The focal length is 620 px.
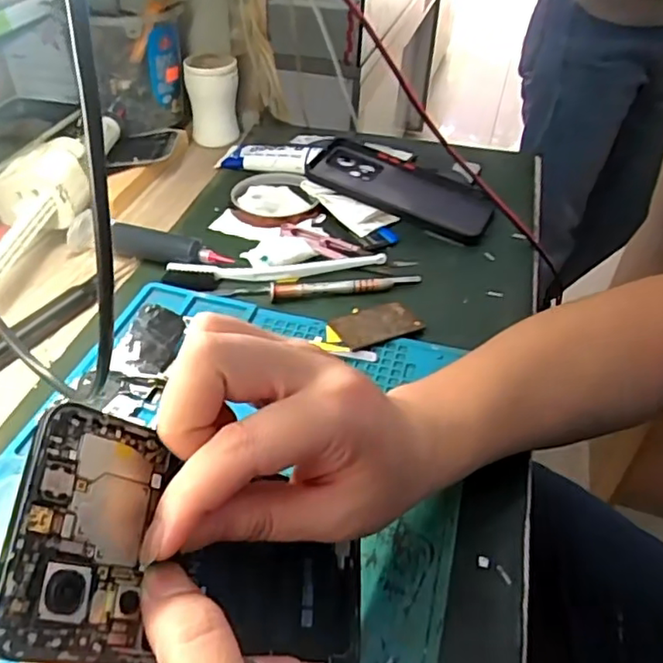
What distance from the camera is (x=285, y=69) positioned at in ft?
4.11

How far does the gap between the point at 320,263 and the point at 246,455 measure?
0.963 ft

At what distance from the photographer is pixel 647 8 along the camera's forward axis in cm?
83.0

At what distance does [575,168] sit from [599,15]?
243 millimetres

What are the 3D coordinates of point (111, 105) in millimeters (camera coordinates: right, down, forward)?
(-217, -223, 599)

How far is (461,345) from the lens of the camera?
0.42m

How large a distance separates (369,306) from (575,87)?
66.4 centimetres

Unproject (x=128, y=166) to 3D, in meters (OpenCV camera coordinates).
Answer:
(-0.190, -0.155, 0.570)

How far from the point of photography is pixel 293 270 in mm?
475

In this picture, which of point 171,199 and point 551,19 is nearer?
point 171,199

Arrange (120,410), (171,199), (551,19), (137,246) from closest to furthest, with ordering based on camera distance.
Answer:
(120,410), (137,246), (171,199), (551,19)

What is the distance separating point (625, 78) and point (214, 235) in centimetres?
71.1

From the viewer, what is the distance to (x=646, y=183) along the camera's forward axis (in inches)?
44.17

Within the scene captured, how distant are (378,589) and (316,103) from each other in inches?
47.05

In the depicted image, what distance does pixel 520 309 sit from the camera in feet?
1.51

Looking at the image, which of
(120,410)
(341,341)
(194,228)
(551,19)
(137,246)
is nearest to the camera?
(120,410)

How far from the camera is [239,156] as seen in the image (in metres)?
0.61

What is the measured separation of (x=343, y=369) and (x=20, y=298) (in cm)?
34.8

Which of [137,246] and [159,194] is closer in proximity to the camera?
[137,246]

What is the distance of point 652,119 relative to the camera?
3.406ft

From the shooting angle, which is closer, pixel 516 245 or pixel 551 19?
pixel 516 245

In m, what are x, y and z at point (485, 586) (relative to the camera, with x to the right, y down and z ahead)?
(0.073, 0.122, 0.302)

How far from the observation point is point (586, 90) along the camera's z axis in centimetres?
92.0
